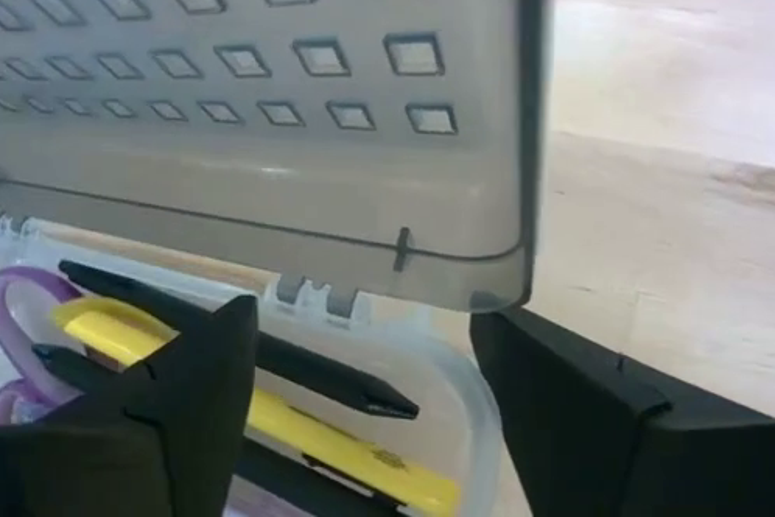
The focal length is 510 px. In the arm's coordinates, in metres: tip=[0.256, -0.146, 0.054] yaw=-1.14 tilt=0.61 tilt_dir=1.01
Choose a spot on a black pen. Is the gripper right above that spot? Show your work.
Black pen: at (296, 363)
Spot straight below the gripper: (426, 317)
Offset right in the image ≈ -0.039 m
Offset up in the image ≈ -0.014 m
Image right, in the arm's axes = (cos(yaw), sin(yaw)) = (cos(-1.14), sin(-1.14)) = (0.418, -0.909)
Image up, in the arm's axes = (-sin(yaw), cos(yaw)) = (0.909, 0.418)
Move = offset right * image right + offset up * image up = -0.039 * (0.418, -0.909) + (-0.014) * (0.909, 0.418) = (-0.029, 0.030) m
New position = tip + move = (0.256, -0.146) + (-0.029, 0.030) = (0.227, -0.116) m
Distance to move = sqrt((-0.029)^2 + 0.030^2) = 0.042 m
Lined up (within 0.02 m)? 0.042 >= 0.02, so no
